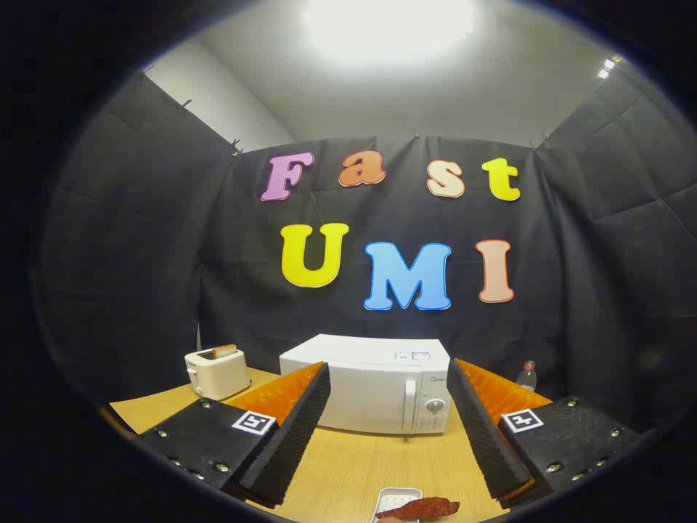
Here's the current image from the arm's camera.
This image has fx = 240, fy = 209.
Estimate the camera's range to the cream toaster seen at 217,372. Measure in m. 0.563 meters.
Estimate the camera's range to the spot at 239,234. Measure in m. 1.082 meters.
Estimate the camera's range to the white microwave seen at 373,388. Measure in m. 0.427 meters.
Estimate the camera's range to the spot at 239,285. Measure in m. 1.019 meters.
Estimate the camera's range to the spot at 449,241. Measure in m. 0.893 meters.
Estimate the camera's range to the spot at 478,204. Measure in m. 0.894 meters.
